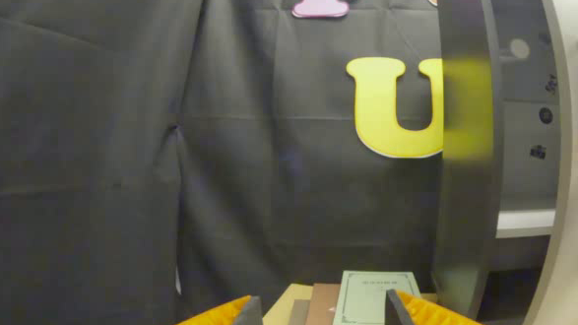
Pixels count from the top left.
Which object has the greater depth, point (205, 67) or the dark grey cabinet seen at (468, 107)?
point (205, 67)
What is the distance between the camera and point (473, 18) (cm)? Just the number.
37.9
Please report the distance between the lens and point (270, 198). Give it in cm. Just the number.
94.0
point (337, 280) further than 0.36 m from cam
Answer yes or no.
yes
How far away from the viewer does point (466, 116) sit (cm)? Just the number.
47.4
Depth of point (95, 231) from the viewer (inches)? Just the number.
26.1
